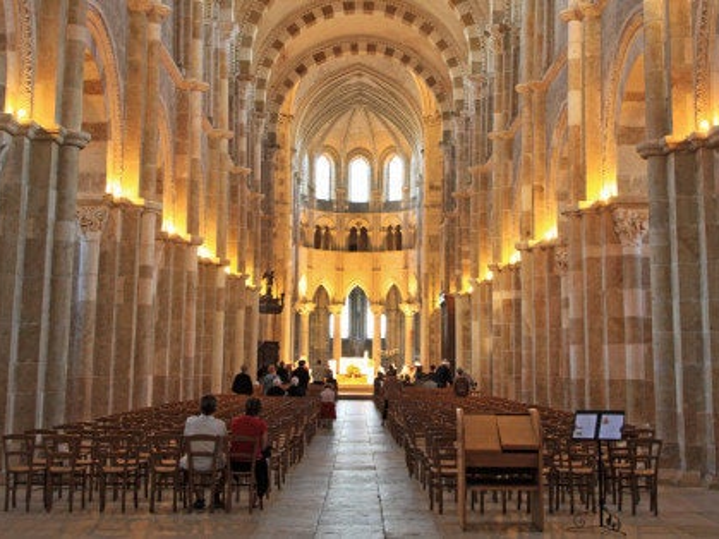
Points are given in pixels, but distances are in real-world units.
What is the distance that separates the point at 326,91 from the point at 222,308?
2839 cm

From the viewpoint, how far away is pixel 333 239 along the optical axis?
208ft

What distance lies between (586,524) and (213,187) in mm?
20974

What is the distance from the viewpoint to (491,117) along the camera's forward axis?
33.7 meters

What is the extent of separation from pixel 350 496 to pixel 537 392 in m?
12.5

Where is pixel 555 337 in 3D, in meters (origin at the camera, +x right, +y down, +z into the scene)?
(4.87, 1.69, 22.19)

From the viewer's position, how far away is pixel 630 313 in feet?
55.1

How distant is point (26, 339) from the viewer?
12713 millimetres

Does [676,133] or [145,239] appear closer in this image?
[676,133]

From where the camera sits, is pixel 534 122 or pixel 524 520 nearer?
pixel 524 520

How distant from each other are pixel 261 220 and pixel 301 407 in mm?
28613

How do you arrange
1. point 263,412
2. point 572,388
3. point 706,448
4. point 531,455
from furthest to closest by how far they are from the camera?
1. point 572,388
2. point 263,412
3. point 706,448
4. point 531,455

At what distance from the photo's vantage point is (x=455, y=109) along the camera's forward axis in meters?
42.6

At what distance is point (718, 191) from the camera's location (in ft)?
41.6

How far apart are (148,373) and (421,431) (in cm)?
830

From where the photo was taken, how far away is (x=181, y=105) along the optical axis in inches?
947

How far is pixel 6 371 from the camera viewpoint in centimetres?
1221

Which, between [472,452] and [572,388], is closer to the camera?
[472,452]

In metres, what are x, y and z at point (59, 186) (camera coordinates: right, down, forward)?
(-4.45, -1.23, 13.28)

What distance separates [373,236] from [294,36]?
22555 millimetres

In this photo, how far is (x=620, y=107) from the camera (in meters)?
17.4

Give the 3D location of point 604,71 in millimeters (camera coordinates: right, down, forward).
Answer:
(4989, -4029, 18114)

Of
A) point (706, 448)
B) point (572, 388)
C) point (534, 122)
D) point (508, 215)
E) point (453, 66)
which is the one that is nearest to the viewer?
point (706, 448)
